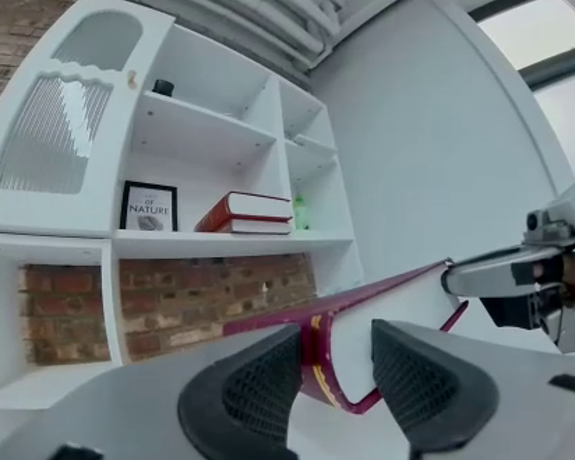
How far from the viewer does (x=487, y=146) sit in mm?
581

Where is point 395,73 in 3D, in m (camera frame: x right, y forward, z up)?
(0.561, 0.906, 0.889)

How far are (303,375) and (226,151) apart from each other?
0.685 metres

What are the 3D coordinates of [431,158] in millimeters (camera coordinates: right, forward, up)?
(637, 775, 328)

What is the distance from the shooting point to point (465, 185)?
2.169 feet

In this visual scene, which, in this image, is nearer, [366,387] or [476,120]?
[366,387]

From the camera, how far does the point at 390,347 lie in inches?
3.50

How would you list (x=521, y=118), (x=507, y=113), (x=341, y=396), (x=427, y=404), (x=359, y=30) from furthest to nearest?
(x=359, y=30)
(x=507, y=113)
(x=521, y=118)
(x=341, y=396)
(x=427, y=404)

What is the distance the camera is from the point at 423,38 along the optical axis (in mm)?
757

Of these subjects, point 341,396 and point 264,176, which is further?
point 264,176

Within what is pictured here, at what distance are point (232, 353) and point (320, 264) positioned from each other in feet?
2.666

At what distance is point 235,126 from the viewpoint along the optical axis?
563 mm

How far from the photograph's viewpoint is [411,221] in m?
0.853

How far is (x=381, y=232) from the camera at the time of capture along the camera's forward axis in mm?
969

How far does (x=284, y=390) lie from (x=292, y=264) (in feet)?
2.717

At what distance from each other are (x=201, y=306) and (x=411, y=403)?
699 mm

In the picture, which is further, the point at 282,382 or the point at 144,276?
the point at 144,276

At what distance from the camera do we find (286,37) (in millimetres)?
1061

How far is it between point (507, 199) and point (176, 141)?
1171 millimetres

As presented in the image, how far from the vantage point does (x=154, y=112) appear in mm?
464

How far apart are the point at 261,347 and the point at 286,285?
2.655 ft

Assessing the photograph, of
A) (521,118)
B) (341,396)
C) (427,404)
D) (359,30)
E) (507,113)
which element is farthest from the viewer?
(359,30)

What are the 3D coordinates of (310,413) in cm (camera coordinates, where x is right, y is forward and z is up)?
(4.9, 62.4, -65.6)
